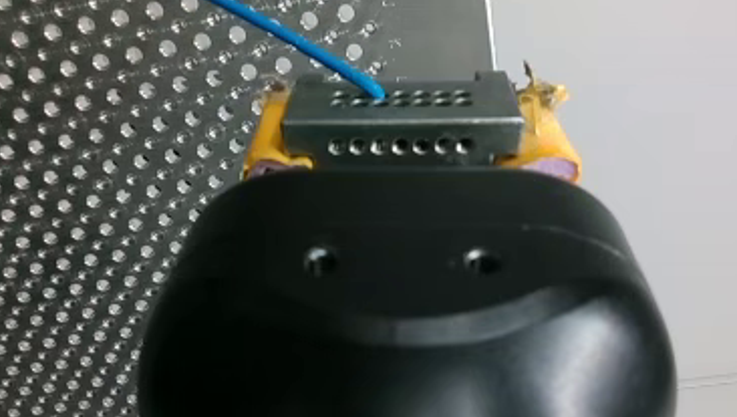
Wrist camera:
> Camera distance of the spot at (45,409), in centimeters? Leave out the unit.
47.5
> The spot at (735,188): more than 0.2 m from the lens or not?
Yep
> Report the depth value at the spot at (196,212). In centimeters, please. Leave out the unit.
38.8
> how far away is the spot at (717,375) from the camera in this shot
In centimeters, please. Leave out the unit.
42.6
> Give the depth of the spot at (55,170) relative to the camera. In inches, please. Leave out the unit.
14.9
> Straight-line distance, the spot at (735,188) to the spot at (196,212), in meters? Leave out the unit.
0.334
